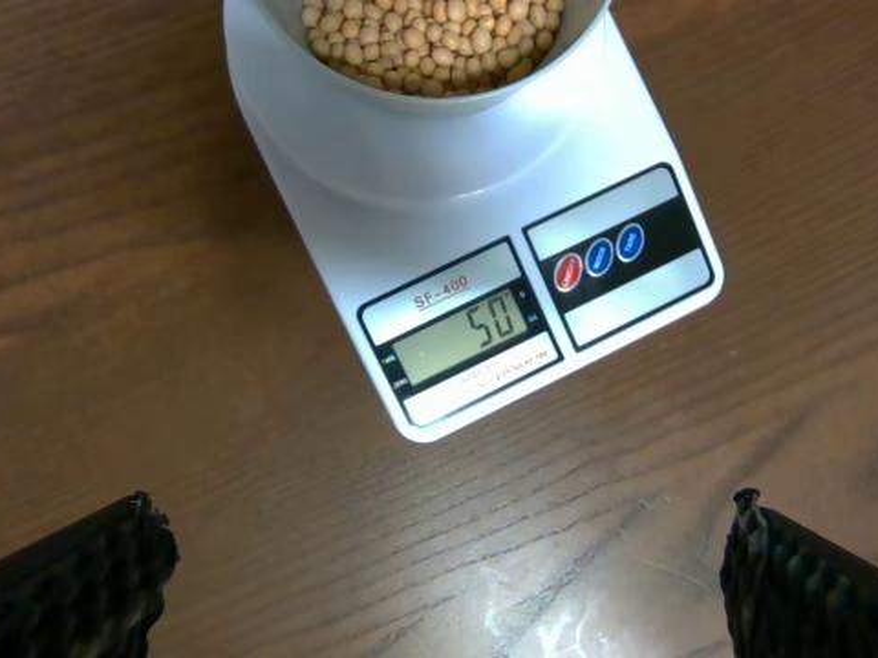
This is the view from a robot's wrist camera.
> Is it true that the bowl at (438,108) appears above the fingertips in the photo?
yes
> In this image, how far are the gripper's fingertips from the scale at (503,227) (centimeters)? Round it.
16cm
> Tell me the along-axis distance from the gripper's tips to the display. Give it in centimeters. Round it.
14cm
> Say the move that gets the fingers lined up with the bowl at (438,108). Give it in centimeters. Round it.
0cm to the left and 5cm up
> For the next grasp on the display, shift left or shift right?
right
